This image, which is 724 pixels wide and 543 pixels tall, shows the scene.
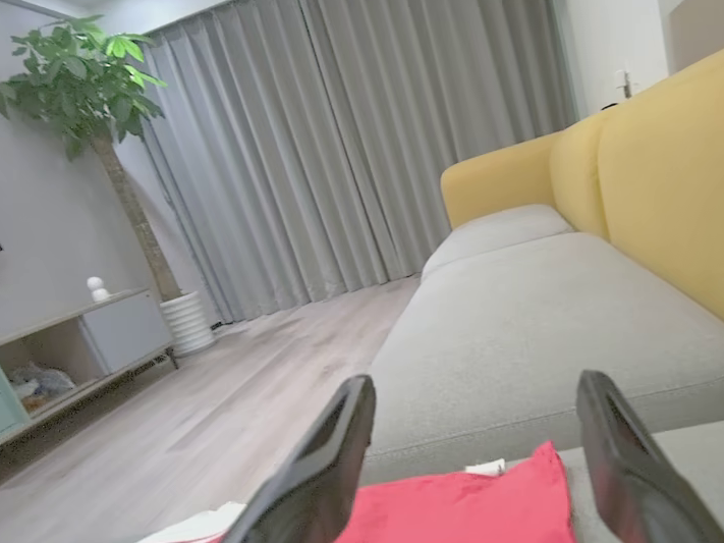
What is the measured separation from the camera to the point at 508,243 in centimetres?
165.9

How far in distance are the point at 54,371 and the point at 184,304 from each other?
900mm

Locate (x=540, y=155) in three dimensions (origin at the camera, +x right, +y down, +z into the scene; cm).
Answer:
(93.8, -62.1, 264.7)

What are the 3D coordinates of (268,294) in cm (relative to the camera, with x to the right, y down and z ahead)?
(-70.3, 19.6, 413.5)

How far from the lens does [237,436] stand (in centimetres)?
174.1

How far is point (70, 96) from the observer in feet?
10.282

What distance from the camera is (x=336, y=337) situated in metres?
2.653

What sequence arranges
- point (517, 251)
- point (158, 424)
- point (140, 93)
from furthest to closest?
point (140, 93) → point (158, 424) → point (517, 251)

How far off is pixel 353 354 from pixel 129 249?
206.9cm

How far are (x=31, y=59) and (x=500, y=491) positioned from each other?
11.989ft

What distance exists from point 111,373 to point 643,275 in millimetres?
2603

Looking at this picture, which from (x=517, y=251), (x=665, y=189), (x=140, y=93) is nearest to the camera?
(x=665, y=189)

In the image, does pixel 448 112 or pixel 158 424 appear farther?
pixel 448 112

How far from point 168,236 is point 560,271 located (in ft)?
11.380

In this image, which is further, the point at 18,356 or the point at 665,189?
the point at 18,356

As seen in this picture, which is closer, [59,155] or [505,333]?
[505,333]

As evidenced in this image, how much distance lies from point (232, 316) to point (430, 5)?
2.639 m

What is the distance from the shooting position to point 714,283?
645 millimetres

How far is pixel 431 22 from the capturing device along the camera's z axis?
3524 mm

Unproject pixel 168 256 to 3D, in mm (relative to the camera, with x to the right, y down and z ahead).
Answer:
(-1306, -82, 3872)

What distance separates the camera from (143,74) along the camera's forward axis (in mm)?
3462

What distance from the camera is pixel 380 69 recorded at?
3.654 m

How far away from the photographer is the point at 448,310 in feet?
3.156
